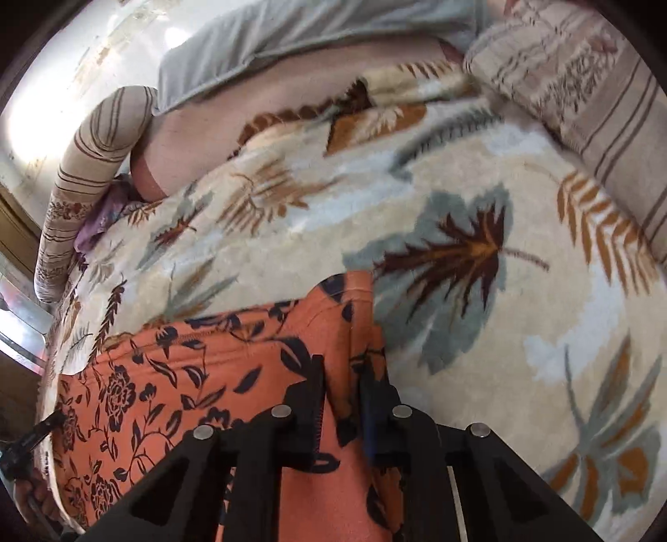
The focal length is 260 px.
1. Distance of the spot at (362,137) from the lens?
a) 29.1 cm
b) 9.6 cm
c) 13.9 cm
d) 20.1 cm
a
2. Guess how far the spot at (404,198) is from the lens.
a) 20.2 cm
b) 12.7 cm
a
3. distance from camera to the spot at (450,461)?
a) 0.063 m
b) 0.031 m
a
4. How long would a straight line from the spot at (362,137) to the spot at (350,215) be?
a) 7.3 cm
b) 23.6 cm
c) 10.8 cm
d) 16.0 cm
d
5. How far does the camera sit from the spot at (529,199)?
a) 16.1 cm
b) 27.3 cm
a
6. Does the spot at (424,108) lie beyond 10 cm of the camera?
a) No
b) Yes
b
